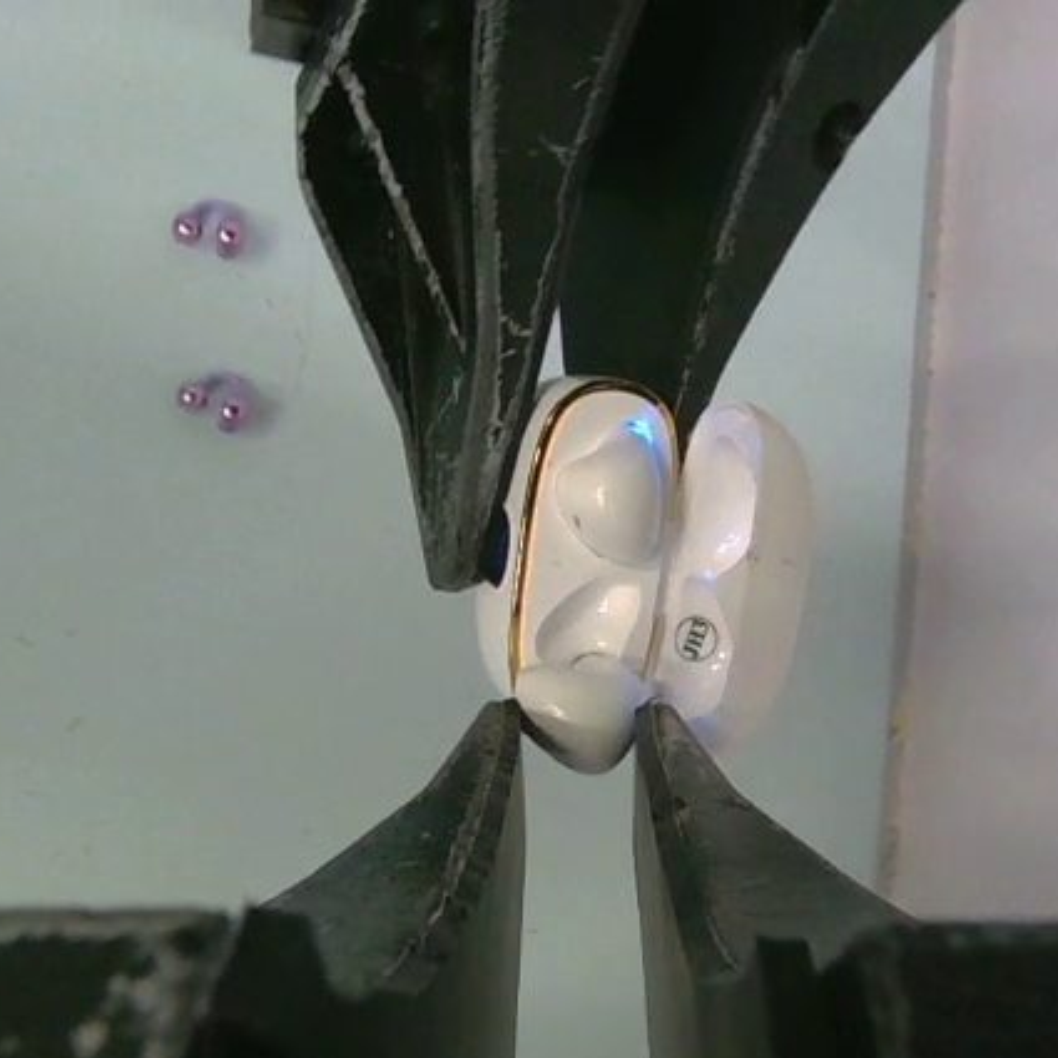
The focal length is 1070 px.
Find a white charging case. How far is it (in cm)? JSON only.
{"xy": [641, 598], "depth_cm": 15.0}
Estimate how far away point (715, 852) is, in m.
0.091
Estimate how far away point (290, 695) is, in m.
0.473
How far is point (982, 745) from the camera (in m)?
0.645
